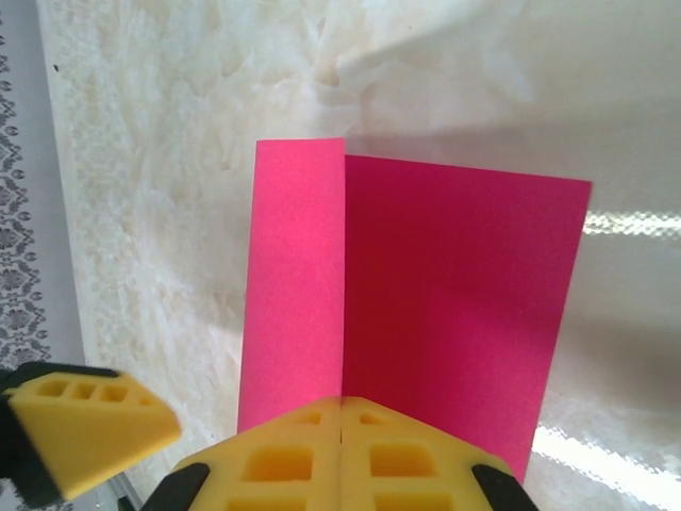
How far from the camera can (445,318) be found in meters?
0.12

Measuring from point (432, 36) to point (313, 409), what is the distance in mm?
102

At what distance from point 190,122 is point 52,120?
490 millimetres

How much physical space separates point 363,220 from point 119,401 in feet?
0.41

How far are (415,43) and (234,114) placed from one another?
0.353 ft

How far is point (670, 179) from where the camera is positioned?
82mm

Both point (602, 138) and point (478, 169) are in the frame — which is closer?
point (602, 138)

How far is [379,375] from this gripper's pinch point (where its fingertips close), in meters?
0.04

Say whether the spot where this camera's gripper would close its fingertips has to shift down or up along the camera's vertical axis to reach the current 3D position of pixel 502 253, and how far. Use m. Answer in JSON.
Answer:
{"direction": "up", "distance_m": 0.037}

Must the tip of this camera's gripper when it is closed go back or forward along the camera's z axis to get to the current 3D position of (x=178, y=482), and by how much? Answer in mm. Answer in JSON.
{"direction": "back", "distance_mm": 35}

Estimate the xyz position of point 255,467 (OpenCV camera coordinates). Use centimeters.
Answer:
(-1.4, 3.4, 6.9)

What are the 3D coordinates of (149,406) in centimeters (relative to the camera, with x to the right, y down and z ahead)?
(-7.7, 5.9, 16.7)

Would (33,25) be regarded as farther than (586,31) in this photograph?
Yes

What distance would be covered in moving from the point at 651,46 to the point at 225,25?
0.581ft

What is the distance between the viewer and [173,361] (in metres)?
0.31

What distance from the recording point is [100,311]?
481 millimetres

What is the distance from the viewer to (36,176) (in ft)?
1.92

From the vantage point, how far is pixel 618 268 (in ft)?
0.29

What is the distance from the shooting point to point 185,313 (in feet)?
0.92

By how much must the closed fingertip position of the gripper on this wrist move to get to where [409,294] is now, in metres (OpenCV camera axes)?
(0.020, -0.025, 0.034)

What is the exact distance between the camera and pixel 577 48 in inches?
3.56

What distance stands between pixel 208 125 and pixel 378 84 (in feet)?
0.40

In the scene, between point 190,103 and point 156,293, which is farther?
point 156,293

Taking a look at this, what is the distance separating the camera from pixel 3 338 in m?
0.59

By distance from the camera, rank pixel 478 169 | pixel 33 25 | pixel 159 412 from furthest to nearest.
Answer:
1. pixel 33 25
2. pixel 159 412
3. pixel 478 169

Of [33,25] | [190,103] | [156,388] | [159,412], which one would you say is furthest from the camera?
[33,25]

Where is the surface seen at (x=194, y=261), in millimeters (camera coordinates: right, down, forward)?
(-91, 1, 258)
